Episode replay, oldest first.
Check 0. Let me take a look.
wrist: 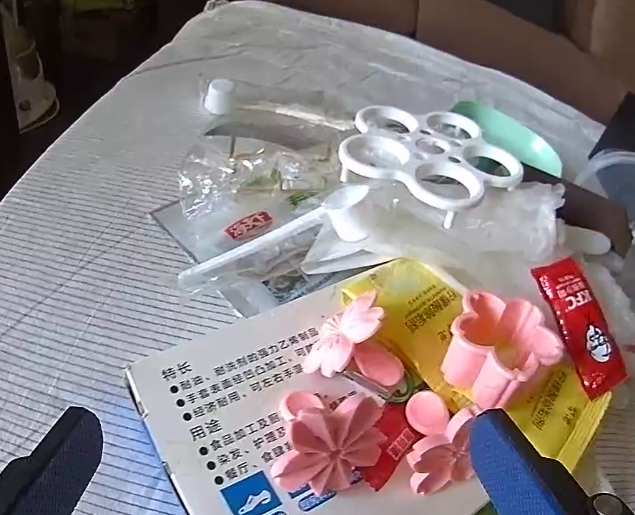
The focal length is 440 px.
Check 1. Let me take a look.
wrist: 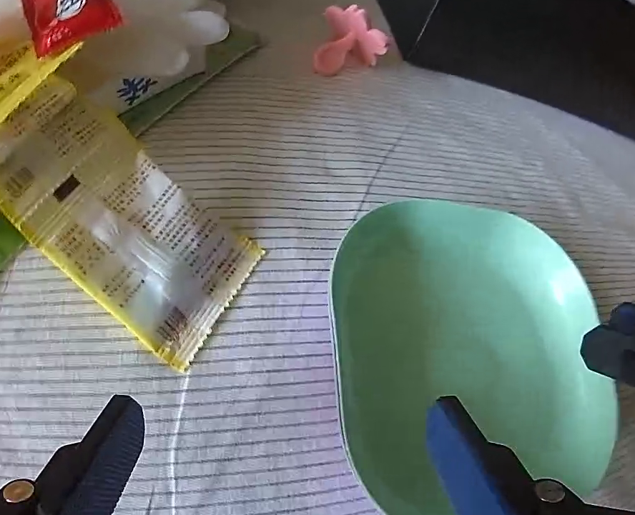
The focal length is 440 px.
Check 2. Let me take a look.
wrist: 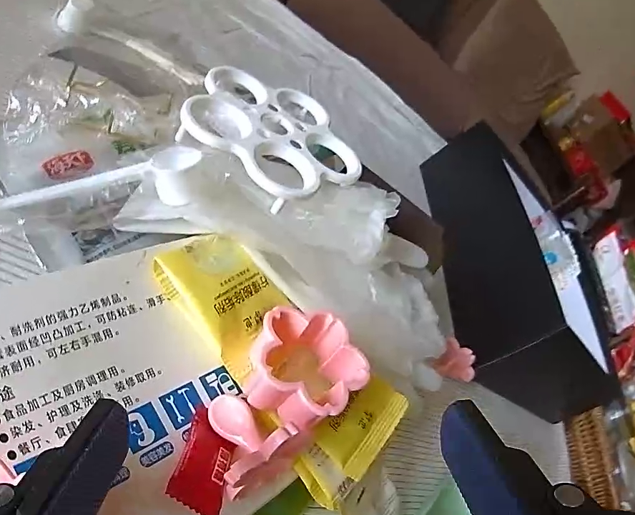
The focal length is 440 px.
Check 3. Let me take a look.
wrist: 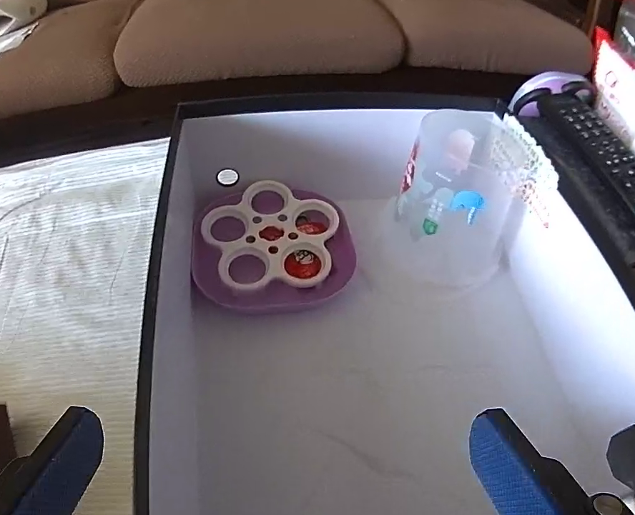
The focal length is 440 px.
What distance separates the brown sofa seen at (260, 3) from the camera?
88.9 cm

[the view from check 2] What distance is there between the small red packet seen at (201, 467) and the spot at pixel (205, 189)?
12.8 cm

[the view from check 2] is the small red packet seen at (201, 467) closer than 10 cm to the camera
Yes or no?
no

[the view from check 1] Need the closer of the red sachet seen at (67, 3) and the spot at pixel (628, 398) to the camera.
the red sachet seen at (67, 3)

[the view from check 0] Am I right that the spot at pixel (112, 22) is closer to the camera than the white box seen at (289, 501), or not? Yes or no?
no

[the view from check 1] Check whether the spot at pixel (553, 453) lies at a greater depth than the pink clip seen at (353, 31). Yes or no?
no

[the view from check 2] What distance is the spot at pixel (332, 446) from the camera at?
18.6 cm

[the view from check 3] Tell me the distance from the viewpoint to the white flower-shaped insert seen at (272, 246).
36.1 cm

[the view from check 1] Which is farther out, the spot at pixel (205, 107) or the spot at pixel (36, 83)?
the spot at pixel (205, 107)

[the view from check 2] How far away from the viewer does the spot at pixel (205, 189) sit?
20.9 cm

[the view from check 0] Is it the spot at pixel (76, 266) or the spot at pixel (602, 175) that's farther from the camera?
the spot at pixel (602, 175)

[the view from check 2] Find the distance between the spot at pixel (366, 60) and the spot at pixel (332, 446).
105.3 cm

